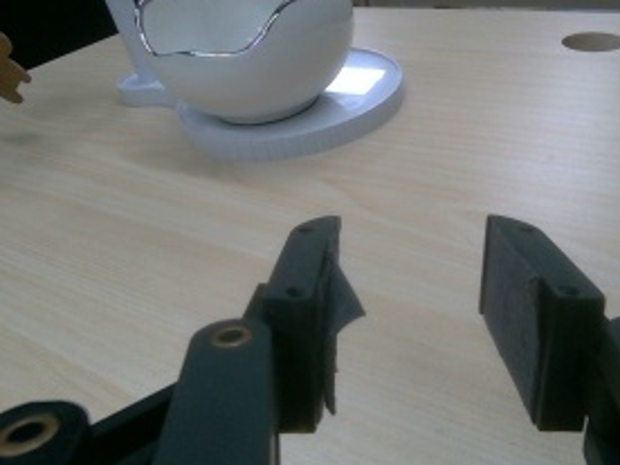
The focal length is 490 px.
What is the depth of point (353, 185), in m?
0.28
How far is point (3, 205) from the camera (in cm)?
30.5
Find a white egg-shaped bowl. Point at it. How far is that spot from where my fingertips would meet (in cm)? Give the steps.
Where the fingertips would meet: pixel (406, 250), depth ≈ 11.2 cm
White egg-shaped bowl: pixel (243, 21), depth ≈ 35.3 cm
Forward = object depth − fingertip depth = 35.3 − 11.2 = 24.1 cm
Right of the fingertips ≈ -9.8 cm
Down from the fingertips ≈ -15.2 cm
Distance = √(forward² + right² + down²) = √(24.1² + (-9.8)² + (-15.2)²) = 30.1 cm
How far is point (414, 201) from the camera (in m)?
0.26
